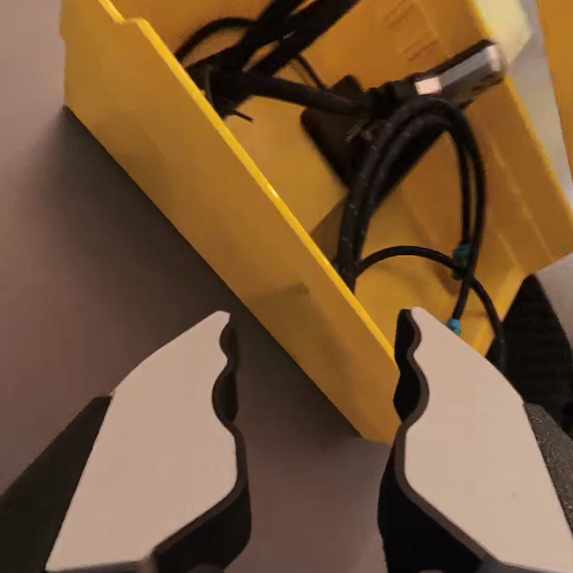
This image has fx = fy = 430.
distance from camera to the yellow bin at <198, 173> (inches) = 7.5
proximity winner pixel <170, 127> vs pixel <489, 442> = pixel <489, 442>
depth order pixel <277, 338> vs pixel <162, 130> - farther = pixel <277, 338>
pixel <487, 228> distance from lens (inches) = 13.7
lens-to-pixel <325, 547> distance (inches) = 10.4
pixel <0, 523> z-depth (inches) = 2.6
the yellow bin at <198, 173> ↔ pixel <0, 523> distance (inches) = 5.9
